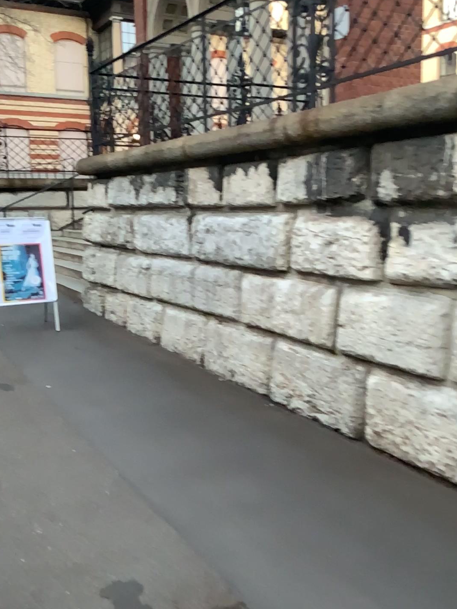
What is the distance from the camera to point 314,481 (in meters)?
3.47

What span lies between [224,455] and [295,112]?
221cm

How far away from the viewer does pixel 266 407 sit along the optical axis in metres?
4.67

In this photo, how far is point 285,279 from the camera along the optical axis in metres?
4.56

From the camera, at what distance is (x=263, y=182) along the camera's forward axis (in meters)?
4.80

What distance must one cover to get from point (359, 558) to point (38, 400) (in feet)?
8.86

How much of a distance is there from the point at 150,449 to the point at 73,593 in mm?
1364

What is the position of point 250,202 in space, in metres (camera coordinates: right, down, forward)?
(0.16, -0.74, 4.92)

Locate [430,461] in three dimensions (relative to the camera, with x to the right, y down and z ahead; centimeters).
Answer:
(101, 79, 340)

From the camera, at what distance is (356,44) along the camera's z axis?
4.08 m

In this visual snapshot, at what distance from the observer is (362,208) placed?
387 cm

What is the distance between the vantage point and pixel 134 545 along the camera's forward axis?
9.46 ft

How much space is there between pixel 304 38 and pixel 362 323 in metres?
1.91

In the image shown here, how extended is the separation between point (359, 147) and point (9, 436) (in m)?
2.65

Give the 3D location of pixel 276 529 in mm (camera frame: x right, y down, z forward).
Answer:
(207, 974, 2985)

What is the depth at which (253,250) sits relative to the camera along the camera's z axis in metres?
4.88

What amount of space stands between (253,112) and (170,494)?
2.80 m

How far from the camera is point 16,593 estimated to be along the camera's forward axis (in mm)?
2561
